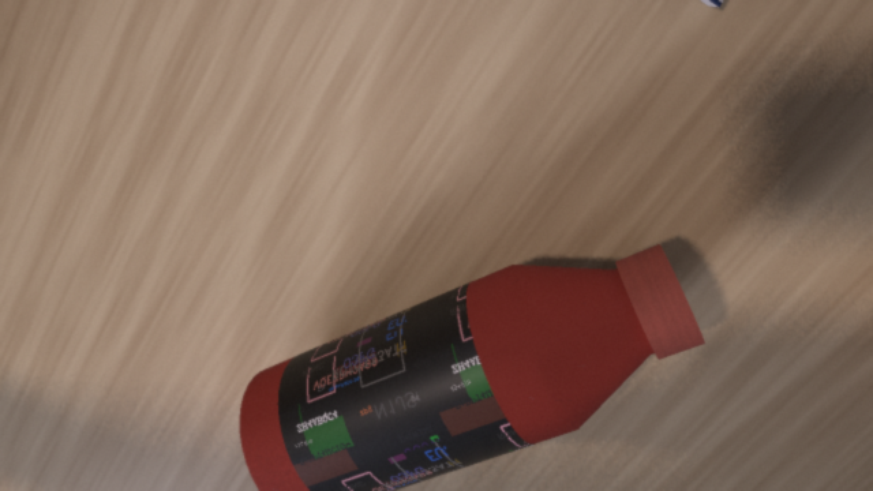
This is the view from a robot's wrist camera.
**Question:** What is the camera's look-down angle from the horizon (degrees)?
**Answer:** 72

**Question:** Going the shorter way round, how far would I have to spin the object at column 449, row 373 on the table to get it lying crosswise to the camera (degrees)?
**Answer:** 27

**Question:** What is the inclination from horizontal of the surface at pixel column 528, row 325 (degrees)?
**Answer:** 42

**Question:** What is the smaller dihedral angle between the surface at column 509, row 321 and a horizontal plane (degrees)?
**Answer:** 41

